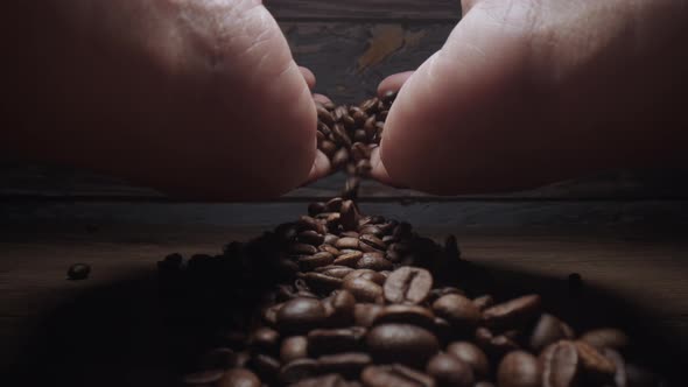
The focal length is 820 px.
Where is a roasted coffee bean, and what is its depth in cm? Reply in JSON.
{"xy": [401, 344], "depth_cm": 12.9}
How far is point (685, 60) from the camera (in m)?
0.151
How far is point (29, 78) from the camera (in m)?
0.145
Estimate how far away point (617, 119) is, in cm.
15.5
